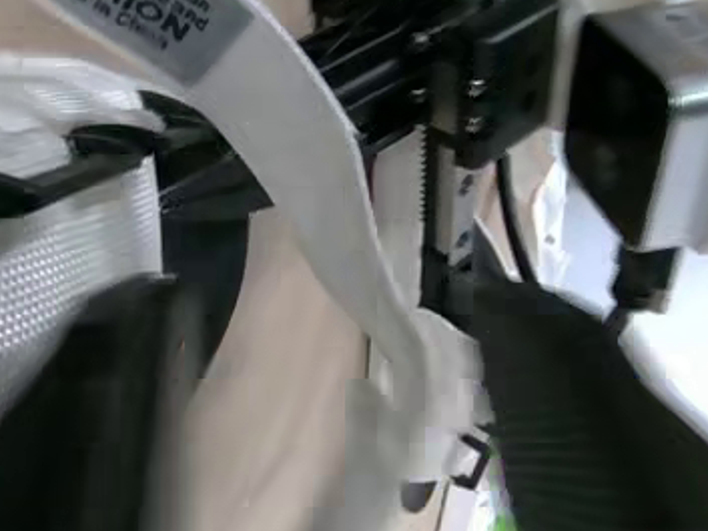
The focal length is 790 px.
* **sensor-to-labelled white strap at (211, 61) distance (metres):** 0.10
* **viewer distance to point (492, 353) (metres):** 0.09
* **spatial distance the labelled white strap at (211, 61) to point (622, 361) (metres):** 0.06
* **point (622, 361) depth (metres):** 0.08
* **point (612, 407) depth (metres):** 0.07
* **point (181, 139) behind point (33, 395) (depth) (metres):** 0.08
